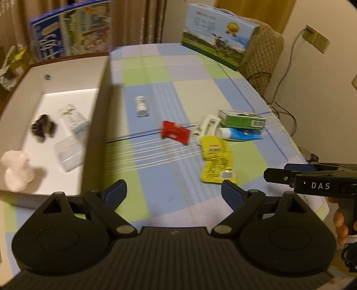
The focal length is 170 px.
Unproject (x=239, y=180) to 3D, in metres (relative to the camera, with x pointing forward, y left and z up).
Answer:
(0.324, -0.137, -0.081)

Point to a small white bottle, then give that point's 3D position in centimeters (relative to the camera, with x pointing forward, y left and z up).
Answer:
[141, 105], at (36.9, 7.4, 8.1)

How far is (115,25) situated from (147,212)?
1.493 m

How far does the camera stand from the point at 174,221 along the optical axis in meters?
0.262

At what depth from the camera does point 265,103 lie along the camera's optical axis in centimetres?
49.4

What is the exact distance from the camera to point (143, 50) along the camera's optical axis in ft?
1.859

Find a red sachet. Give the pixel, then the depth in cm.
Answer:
(175, 133), 35.2 cm

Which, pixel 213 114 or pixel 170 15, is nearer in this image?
pixel 213 114

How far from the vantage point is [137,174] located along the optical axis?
0.303m

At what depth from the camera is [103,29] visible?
43.7cm

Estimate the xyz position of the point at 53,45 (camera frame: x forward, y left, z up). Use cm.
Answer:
(33.9, 36.6, 29.1)

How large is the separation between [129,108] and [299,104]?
0.905m

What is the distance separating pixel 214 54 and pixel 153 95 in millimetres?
342

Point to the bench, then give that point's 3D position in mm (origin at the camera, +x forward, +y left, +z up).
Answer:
(170, 85), at (463, 13, 162)

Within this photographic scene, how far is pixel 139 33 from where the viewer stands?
4.003 ft

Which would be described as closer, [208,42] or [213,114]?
[213,114]

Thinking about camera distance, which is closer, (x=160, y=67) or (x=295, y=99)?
(x=160, y=67)

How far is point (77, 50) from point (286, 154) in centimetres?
71.8

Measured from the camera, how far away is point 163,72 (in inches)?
19.45

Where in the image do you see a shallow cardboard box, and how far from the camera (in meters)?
(98, 124), 0.263 meters

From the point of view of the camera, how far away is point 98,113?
261 mm
